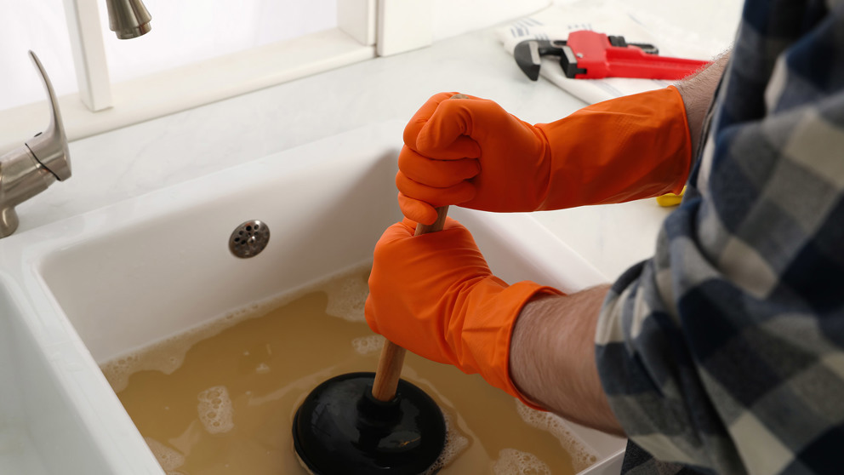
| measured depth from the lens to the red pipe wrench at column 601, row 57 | 51.4 in. |
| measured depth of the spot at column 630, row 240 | 44.2 in. |
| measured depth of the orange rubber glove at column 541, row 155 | 37.9 in. |
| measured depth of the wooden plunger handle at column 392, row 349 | 38.7 in. |
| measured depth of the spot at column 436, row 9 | 55.3 in. |
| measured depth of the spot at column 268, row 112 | 49.2 in. |
